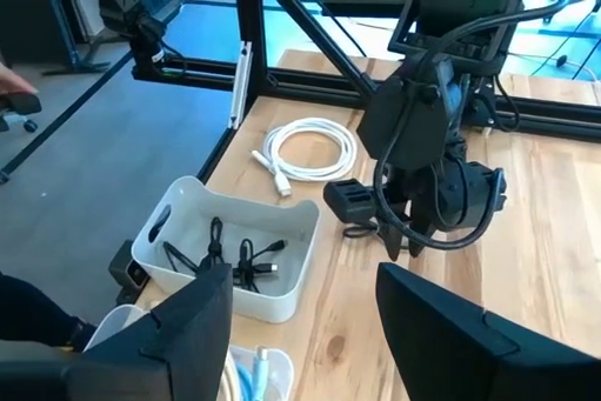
[request] Which way is the white bin at (231,253) from the gripper, left or right?
[reply] left
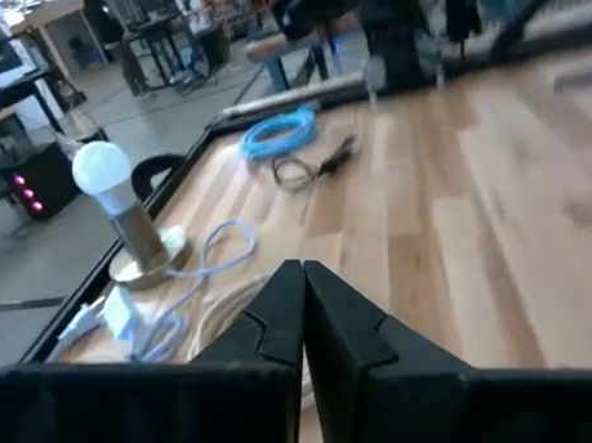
[request] Which way is the lamp at (103,171) from the gripper, left or right?
[reply] left
